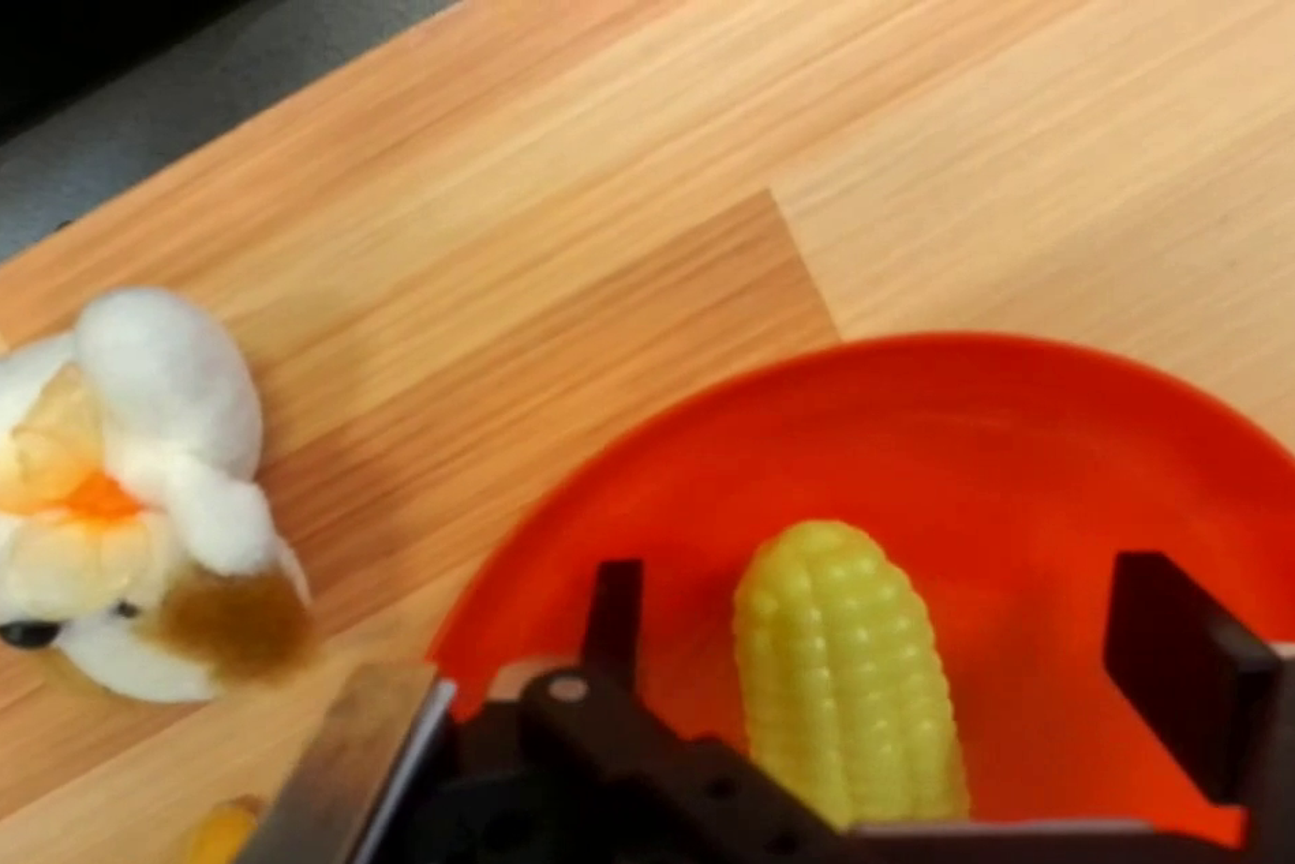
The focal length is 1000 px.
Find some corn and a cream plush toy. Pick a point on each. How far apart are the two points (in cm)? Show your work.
Corn: at (853, 735), depth ≈ 15.2 cm
Cream plush toy: at (89, 432), depth ≈ 12.9 cm
Difference across the image ≈ 11.1 cm
Depth difference = 15.2 - 12.9 = 2.3 cm
Distance = √(difference across the image² + depth difference²) = √(11.1² + 2.3²) = 11.3 cm
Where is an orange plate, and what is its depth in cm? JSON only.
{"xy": [1017, 455], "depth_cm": 16.9}
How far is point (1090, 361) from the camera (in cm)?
15.4
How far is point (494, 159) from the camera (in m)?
0.16
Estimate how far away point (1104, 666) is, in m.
0.17
